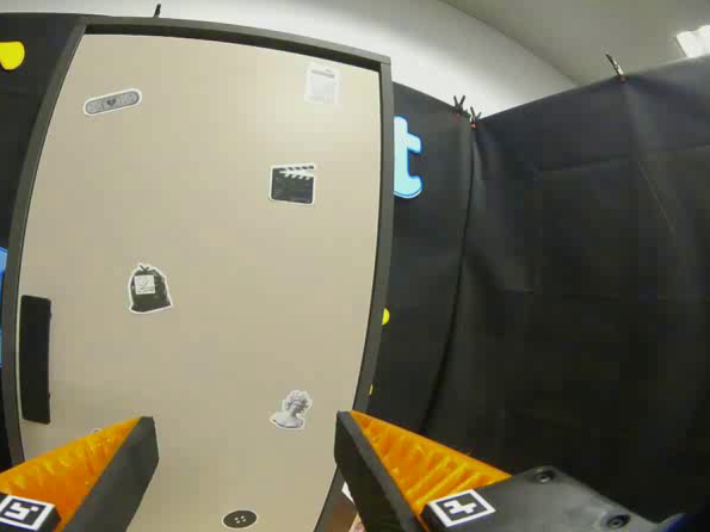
the depth at the spot at pixel <199, 62>?
Options: 1385 mm | 147 mm | 656 mm | 310 mm
310 mm
What's the distance to the spot at pixel <1, 128> from the camera position?
Options: 480 mm | 246 mm
480 mm
Work out how far the shoe cabinet seen at <201, 285> is from the camera's viewpoint.
Options: 927 mm | 542 mm | 1586 mm | 317 mm
317 mm
which is nearer, the spot at pixel <420, 141> or the spot at pixel <196, 63>
Options: the spot at pixel <196, 63> | the spot at pixel <420, 141>
the spot at pixel <196, 63>
